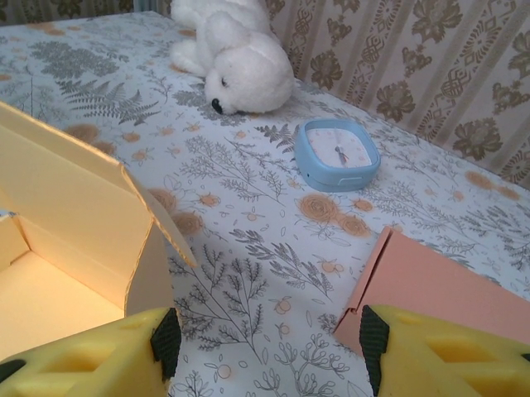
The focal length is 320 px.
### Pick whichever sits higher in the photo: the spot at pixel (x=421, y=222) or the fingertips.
The spot at pixel (x=421, y=222) is higher in the photo.

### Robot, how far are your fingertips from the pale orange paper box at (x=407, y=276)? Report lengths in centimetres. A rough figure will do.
I'd put it at 20 cm.

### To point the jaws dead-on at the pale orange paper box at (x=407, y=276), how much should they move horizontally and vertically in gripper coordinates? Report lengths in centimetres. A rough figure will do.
Shift 11 cm right and 9 cm down.

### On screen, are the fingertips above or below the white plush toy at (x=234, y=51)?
The fingertips appear below the white plush toy at (x=234, y=51) in the photo.

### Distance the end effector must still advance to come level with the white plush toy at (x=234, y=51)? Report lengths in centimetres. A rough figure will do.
Still 38 cm.

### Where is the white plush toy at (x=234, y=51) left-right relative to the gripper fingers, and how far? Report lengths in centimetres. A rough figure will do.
4 cm left, roughly.

